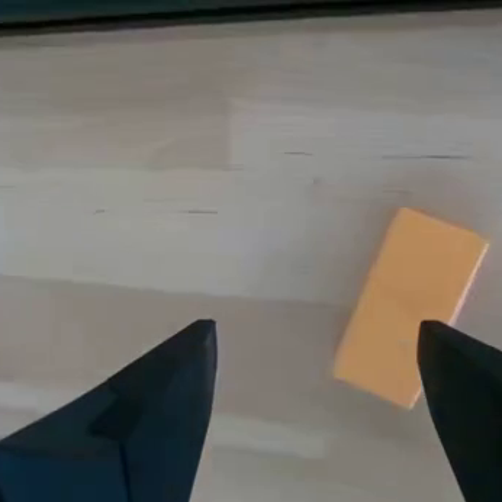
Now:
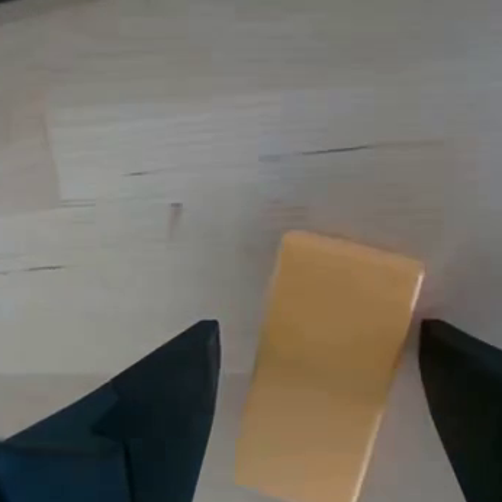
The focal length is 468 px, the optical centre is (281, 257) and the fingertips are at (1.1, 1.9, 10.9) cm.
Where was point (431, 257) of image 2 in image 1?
[495, 235]
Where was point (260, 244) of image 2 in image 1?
[374, 214]
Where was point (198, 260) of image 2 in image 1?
[326, 219]
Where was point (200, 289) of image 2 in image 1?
[325, 239]
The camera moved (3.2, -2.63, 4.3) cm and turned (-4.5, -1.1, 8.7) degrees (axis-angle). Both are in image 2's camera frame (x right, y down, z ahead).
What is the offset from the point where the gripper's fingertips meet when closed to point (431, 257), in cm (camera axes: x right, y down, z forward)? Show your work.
Same point in image 1: (495, 235)
Lens distortion: small
With the camera's turn undone = (495, 235) rotated by (4.5, 1.1, -8.7) degrees = (499, 164)
Parallax in y = 164 - 257 = -93 px
Pixels from centre = 164 - 257 = -93 px
Depth = (focal length * move down - pixels from centre * move ahead) / parallax = (468 * (-2.63) - (-93) * 4.3) / (-93) = (-1230.84 - (-399.9)) / (-93) = -830.94 / (-93) = 8.9 cm
Right of the camera = (x - centre x) * depth / focal length = (431 - 281) * 8.9 / 468 = 2.9 cm
Down from the camera = (y - centre y) * depth / focal length = (257 - 257) * 8.9 / 468 = 0.0 cm
Offset = (right, down, depth) - fingertips = (2.9, 0.0, 8.9) - (1.1, 1.9, 10.9) = (1.8, -1.9, -2.0) cm
Between the fingers? no
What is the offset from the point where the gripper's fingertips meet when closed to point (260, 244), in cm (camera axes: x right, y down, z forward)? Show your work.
Same point in image 1: (374, 214)
Lens distortion: small
With the camera's turn undone = (374, 214) rotated by (4.5, 1.1, -8.7) degrees = (374, 162)
Parallax in x = 374 - 260 = 114 px
Pixels from centre = 374 - 281 = 93 px
Depth = (focal length * move right - pixels from centre * move ahead) / parallax = (468 * 3.2 - 93 * 4.3) / 114 = (1497.6 - 399.9) / 114 = 1097.7 / 114 = 9.6 cm
Right of the camera = (x - centre x) * depth / focal length = (260 - 281) * 9.6 / 468 = -0.4 cm
Down from the camera = (y - centre y) * depth / focal length = (244 - 257) * 9.6 / 468 = -0.3 cm
Offset = (right, down, depth) - fingertips = (-0.4, -0.3, 9.6) - (1.1, 1.9, 10.9) = (-1.5, -2.2, -1.3) cm
Between the fingers? no
